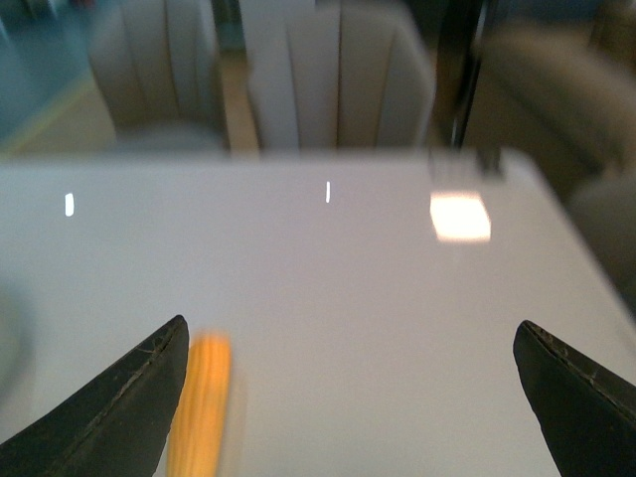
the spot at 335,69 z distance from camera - 1.018 m.
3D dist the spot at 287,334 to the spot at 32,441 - 0.411 m.
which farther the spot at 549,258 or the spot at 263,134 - The spot at 263,134.
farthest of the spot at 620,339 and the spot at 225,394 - The spot at 620,339.
